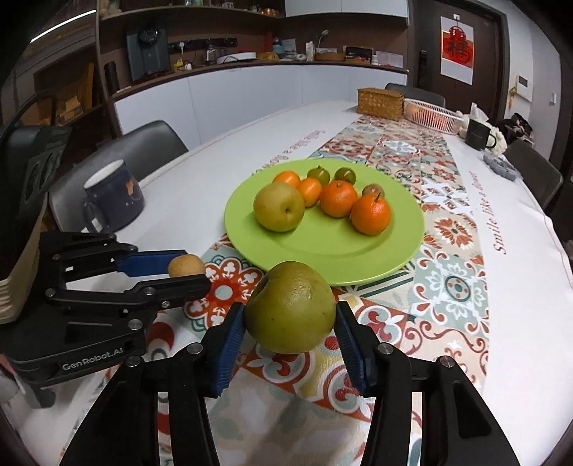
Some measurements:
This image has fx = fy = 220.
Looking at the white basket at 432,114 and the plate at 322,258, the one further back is the white basket.
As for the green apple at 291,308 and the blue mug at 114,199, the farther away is the blue mug.
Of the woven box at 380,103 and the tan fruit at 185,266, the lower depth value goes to the tan fruit.
